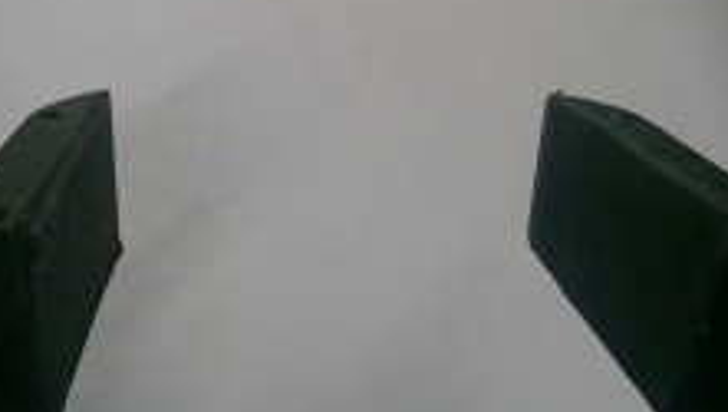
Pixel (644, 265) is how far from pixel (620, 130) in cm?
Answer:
2 cm
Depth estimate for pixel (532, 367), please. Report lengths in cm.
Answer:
19 cm
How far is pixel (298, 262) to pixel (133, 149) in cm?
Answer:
5 cm
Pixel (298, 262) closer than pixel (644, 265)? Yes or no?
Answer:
no
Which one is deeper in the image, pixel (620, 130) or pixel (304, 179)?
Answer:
pixel (304, 179)
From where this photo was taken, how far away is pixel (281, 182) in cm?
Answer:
17 cm
